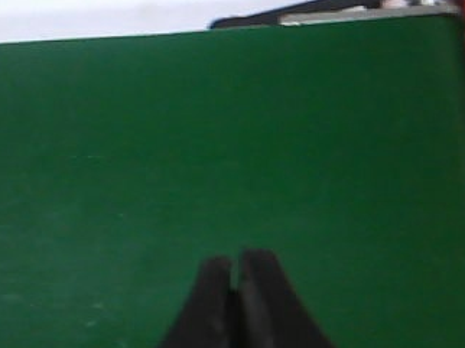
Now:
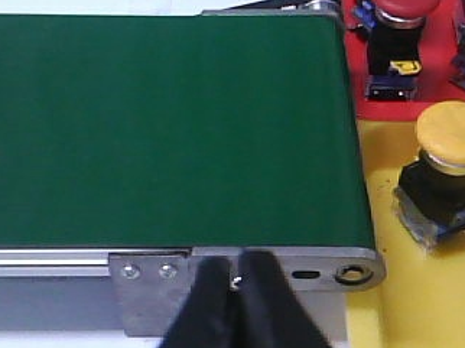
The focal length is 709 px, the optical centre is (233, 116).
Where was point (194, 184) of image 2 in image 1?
hidden
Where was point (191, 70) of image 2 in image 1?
[273, 107]
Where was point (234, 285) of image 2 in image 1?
on the gripper
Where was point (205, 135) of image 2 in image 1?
[295, 206]
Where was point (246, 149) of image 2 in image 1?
[346, 227]
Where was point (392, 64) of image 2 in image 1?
out of view
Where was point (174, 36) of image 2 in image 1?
[249, 58]
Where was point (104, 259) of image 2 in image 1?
out of view
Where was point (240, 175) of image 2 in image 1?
[341, 266]
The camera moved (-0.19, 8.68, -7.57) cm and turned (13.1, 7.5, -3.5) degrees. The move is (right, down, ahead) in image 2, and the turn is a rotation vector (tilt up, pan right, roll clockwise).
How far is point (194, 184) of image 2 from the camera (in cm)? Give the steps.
Same point in image 1: hidden, so can't triangulate
Depth: about 31.4 cm
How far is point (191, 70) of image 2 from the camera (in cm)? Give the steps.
Same point in image 1: (273, 107)
Lens distortion: small
With the camera's turn undone = (273, 107) rotated by (-13.1, -7.5, 3.5) degrees = (175, 271)
Disparity in y = 271 - 70 = 201 px
Pixels from centre = 271 - 116 = 155 px
Depth = (focal length * move down - pixels from centre * move ahead) / disparity = (709 * 8.68 - 155 * (-7.57)) / 201 = (6154.12 - (-1173.35)) / 201 = 7327.47 / 201 = 36.5 cm
